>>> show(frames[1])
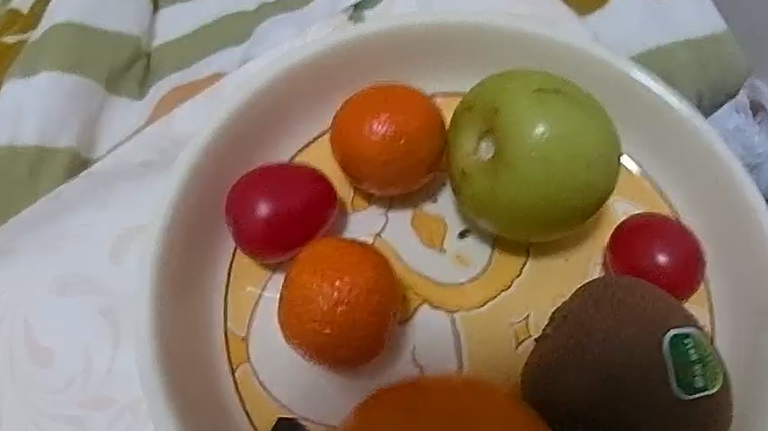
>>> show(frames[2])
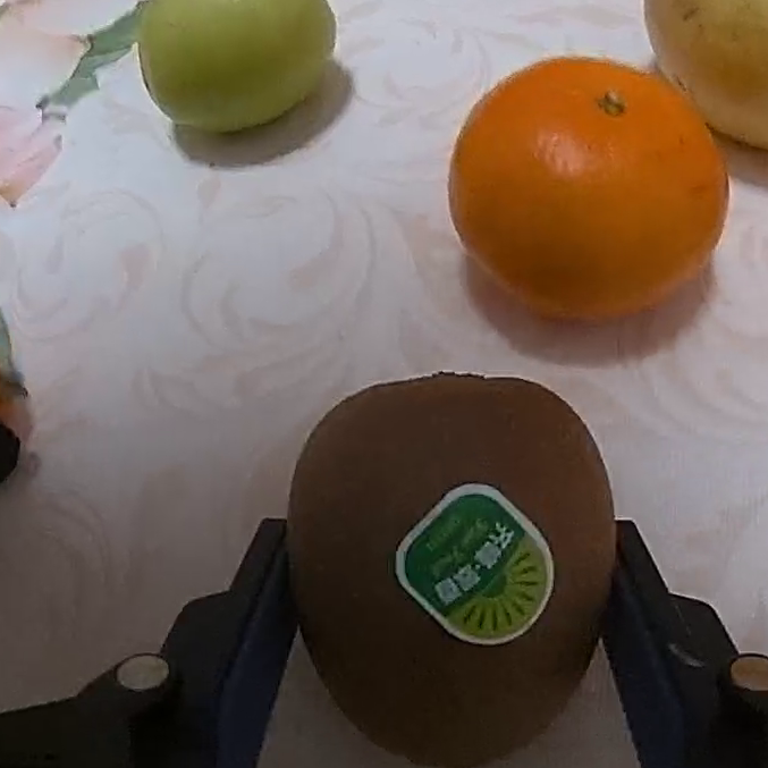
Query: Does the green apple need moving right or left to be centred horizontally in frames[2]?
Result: right
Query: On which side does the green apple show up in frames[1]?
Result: right
